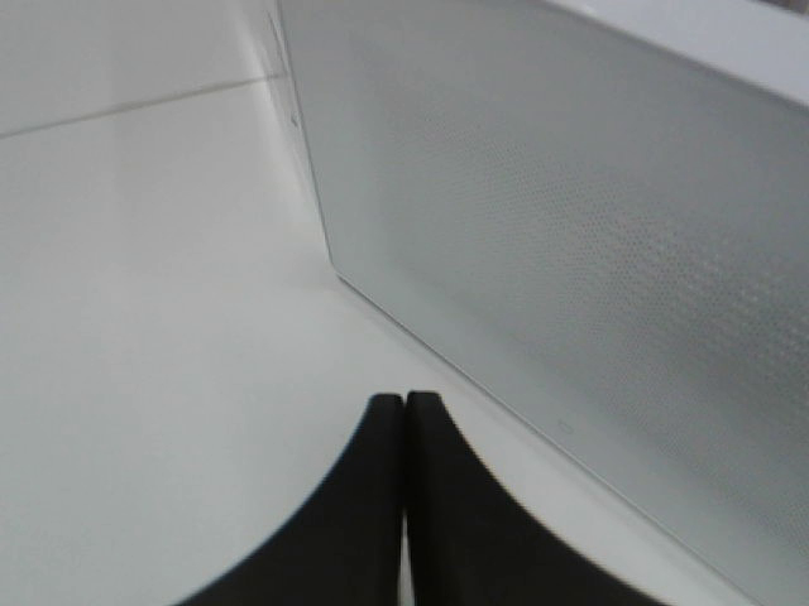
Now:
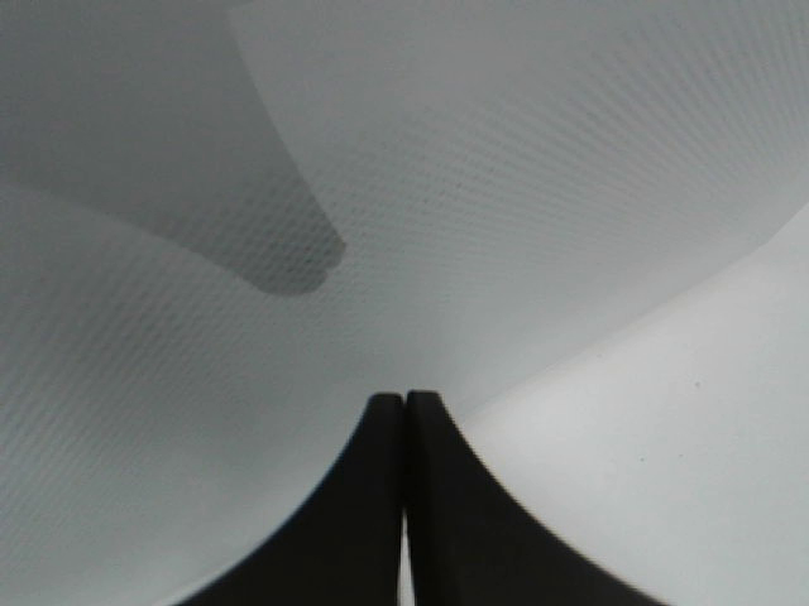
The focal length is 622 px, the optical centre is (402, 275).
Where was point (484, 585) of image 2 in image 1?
on the gripper
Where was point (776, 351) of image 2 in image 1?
out of view
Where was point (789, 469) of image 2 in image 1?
out of view
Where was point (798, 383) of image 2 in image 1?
out of view
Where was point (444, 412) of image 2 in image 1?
on the gripper
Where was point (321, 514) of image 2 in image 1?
on the gripper
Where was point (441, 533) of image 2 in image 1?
on the gripper
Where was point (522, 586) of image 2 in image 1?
on the gripper
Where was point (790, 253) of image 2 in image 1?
out of view
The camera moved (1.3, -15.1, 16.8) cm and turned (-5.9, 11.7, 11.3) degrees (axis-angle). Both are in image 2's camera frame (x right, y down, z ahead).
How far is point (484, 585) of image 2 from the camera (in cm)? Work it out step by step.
Same point in image 1: it moves with the camera, so can't triangulate
Estimated depth ~ 6.1 cm
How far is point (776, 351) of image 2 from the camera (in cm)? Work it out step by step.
Same point in image 1: out of view, so can't triangulate
Estimated depth ~ 29.1 cm
